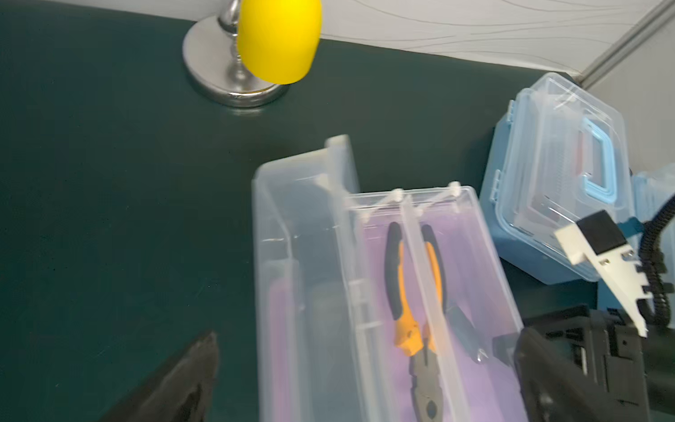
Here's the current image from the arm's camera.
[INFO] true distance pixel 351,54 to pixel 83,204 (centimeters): 41.1
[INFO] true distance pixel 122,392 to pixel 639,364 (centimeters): 40.1
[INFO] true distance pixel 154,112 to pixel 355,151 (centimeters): 25.9
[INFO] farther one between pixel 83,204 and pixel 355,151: pixel 355,151
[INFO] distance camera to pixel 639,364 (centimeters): 19.3
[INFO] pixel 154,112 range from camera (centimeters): 39.1
